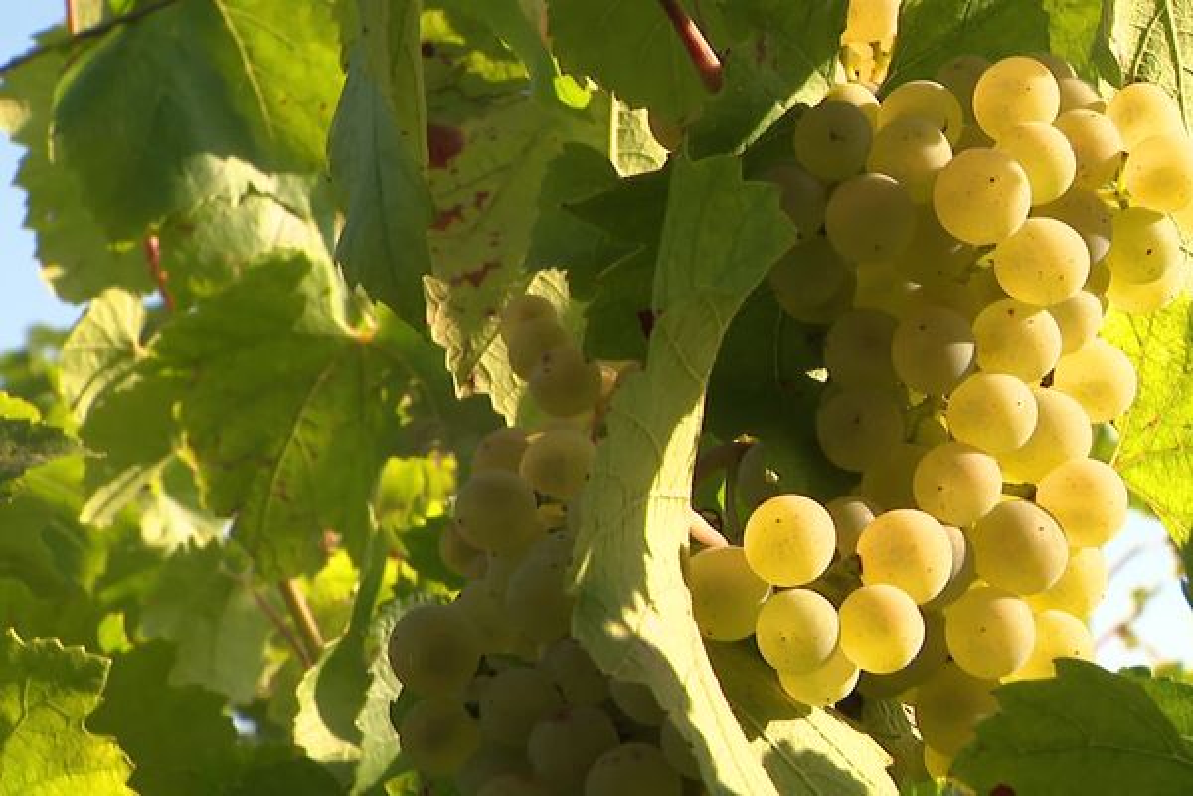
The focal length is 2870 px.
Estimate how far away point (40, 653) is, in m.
0.477
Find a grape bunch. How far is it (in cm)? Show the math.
Pixel: (959, 381)
Opposite edges: (881, 697), (1036, 58)
Size in the image = √((1036 − 881)² + (697 − 58)²) = 658 px
Physical size ≈ 9.9 cm
Depth = focal length × physical size ÷ size in the image = 2870 × 9.9 ÷ 658 = 43.2 cm
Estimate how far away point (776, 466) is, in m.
0.441
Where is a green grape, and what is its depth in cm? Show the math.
Pixel: (541, 590)
Opposite edges: (535, 639), (551, 534)
Size in the image = √((551 − 535)² + (639 − 534)²) = 106 px
Physical size ≈ 1.6 cm
Depth = focal length × physical size ÷ size in the image = 2870 × 1.6 ÷ 106 = 43.3 cm
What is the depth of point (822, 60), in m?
0.460
